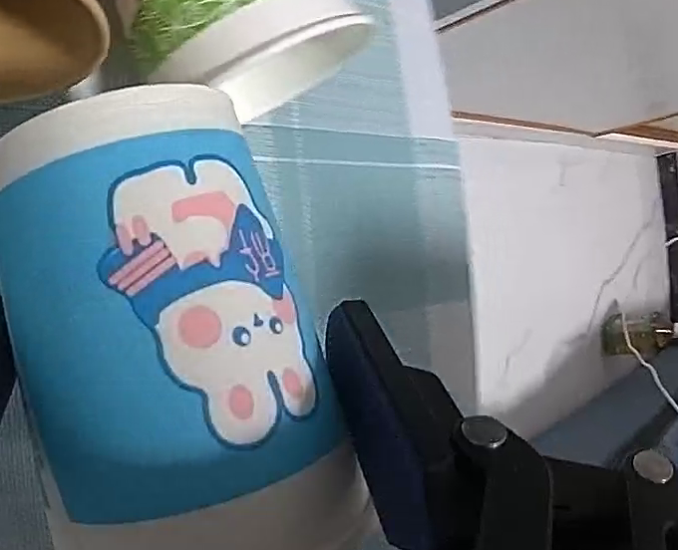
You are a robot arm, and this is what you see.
| the spot at (x=459, y=451) range from camera (centimeters) | 8.2 |
| Euclidean the spot at (x=428, y=479)–the spot at (x=152, y=490) (centimeters) | 3.7 |
| spatial distance the spot at (x=511, y=328) to the spot at (x=177, y=274) (centimeters) | 100.8 |
